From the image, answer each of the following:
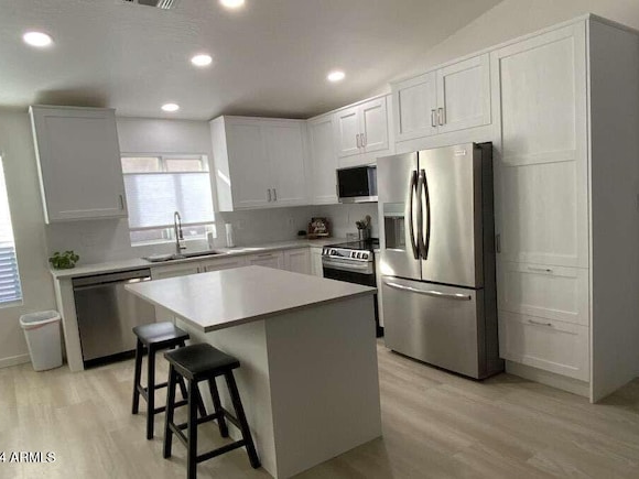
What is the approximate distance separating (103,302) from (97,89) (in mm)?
1905

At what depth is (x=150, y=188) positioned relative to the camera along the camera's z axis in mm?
4871

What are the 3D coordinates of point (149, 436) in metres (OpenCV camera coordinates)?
(-1.05, 1.21, 2.76)

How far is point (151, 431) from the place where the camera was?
2.77 meters

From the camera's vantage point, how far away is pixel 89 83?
150 inches

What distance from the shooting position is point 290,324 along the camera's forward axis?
2.24 meters

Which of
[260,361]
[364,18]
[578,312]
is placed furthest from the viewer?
[364,18]

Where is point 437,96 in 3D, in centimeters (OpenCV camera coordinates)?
(92, -111, 343)

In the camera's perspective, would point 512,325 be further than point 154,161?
No

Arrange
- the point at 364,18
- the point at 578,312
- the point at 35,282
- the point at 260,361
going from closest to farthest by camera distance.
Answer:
the point at 260,361, the point at 578,312, the point at 364,18, the point at 35,282

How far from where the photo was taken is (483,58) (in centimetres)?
312

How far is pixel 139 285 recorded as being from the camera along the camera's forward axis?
311 cm

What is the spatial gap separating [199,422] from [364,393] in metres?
0.90

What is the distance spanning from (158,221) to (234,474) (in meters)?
3.26

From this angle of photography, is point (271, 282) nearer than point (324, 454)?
No

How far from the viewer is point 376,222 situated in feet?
16.5

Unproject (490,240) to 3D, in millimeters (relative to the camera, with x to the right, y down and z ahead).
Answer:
(1230, 8, 3182)

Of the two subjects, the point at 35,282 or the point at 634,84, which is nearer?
the point at 634,84

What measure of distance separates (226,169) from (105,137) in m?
1.25

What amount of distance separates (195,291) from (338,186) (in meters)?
2.59

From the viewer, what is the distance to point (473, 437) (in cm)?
250

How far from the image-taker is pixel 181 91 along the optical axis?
4255 mm

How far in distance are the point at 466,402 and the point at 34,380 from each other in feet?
11.7
